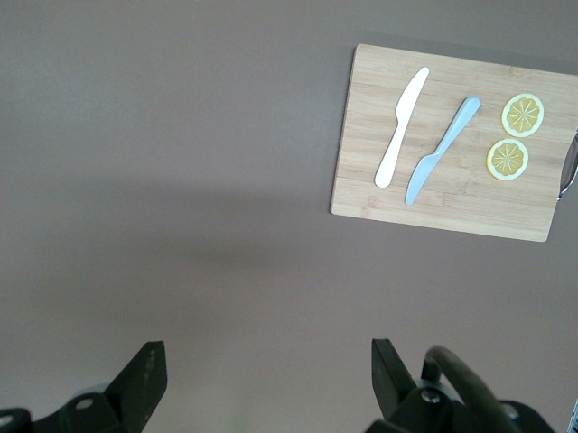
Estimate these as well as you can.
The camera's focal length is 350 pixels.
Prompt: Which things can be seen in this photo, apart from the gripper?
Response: Cutting board, two knives, two lemon slices

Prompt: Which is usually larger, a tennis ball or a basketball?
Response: A basketball is usually larger than a tennis ball.

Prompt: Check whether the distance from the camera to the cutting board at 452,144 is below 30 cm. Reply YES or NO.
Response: NO

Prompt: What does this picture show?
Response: A wooden cutting board with a white knife, a light blue knife and two lemon slices lies on a plain grey surface, with black gripper parts at the bottom edge.

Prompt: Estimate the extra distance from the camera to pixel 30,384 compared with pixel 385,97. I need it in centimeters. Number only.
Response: 8.5

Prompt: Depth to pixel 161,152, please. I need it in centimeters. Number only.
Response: 51.0

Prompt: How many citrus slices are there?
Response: Two

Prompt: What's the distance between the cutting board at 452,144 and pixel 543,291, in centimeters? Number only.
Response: 28.4

